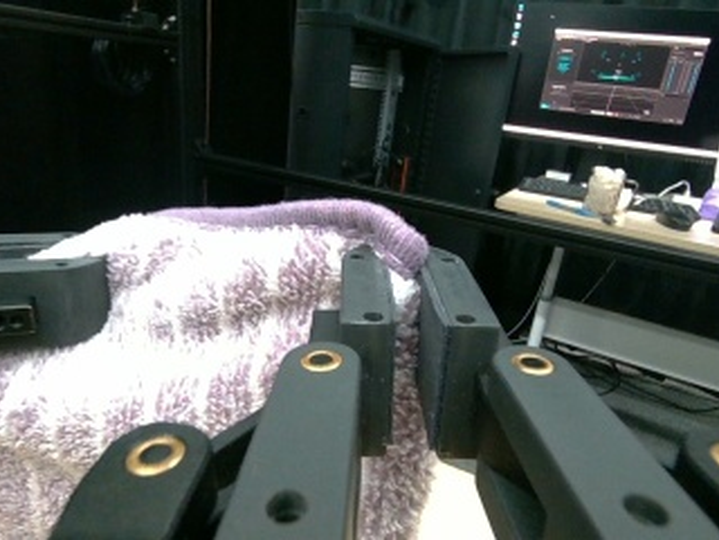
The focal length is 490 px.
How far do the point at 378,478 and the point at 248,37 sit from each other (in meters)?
1.447

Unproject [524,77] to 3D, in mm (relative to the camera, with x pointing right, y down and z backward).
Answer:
(492, -573, -1449)

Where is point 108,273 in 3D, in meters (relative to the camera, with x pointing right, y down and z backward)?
(-0.067, 0.001, -0.129)

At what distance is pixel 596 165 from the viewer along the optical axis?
4.861 ft

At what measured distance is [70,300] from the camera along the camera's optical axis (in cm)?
13.0

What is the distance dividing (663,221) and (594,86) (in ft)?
1.589

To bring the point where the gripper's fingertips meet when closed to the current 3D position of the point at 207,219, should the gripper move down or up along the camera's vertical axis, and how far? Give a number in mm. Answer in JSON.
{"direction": "up", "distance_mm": 22}

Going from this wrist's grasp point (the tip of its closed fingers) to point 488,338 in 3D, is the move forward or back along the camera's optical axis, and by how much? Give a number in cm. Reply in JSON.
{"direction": "back", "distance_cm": 3.2}

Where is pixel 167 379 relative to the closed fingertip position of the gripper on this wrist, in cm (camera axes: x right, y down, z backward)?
(-5.4, 1.9, -0.3)

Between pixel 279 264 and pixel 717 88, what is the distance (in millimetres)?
1569

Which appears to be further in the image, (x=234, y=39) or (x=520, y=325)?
(x=520, y=325)

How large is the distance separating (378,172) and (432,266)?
6.544ft

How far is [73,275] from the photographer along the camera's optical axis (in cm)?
12.9

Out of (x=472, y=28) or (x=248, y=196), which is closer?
(x=248, y=196)

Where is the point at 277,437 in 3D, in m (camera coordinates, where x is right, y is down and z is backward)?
(-0.009, 0.019, -0.056)

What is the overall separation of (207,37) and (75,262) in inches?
54.14

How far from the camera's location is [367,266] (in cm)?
10.6

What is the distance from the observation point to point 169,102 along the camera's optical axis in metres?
1.376

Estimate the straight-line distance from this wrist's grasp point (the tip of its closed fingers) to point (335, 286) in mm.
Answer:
16

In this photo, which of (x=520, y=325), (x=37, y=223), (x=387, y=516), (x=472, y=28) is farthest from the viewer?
(x=520, y=325)

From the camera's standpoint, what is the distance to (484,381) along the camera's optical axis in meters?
0.079

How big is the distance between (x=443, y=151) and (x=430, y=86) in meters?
0.294

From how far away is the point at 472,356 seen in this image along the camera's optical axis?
81 mm

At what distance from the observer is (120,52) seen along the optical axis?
121.4cm

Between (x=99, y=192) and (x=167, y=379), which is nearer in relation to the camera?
(x=167, y=379)

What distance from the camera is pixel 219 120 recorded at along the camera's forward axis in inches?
55.57

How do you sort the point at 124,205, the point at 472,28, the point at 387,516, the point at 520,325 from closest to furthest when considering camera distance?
the point at 387,516
the point at 124,205
the point at 472,28
the point at 520,325
